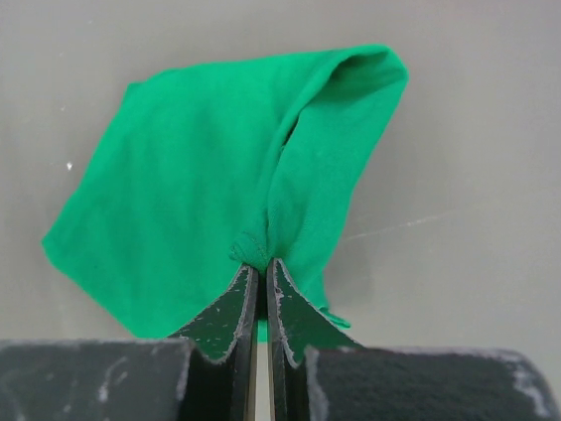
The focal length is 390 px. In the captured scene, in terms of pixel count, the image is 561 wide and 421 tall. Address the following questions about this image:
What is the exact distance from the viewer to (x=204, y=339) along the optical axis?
7.5 cm

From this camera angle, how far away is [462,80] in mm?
314

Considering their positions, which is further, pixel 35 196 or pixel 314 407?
pixel 35 196

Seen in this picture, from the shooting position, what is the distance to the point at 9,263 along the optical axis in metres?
0.338

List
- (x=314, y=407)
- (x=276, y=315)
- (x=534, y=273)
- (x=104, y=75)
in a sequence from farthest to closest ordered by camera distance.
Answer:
(x=104, y=75) → (x=534, y=273) → (x=276, y=315) → (x=314, y=407)

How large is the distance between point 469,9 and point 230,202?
24.8cm

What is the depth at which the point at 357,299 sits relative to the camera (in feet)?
1.025

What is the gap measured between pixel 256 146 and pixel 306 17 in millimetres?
122

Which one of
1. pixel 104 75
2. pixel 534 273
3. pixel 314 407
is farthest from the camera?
pixel 104 75

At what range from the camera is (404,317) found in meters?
0.309

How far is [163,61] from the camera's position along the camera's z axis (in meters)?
0.334

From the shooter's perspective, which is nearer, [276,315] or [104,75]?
[276,315]

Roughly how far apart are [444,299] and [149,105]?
283 millimetres

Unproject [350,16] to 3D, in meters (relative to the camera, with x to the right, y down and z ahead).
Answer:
(0.058, -0.161, 0.323)

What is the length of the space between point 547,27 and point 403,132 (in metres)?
0.140

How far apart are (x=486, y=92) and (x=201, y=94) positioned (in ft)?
0.748

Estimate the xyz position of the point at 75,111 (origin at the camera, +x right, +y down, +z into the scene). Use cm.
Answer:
(-18.1, -8.7, 33.9)

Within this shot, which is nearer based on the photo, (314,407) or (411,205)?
(314,407)

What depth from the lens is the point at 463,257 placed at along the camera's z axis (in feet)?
1.009

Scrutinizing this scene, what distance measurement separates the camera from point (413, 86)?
1.039 ft

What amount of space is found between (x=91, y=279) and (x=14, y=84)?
196 mm

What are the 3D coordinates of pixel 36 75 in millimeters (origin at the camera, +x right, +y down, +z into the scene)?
(-220, -121, 344)

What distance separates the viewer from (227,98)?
0.309 metres
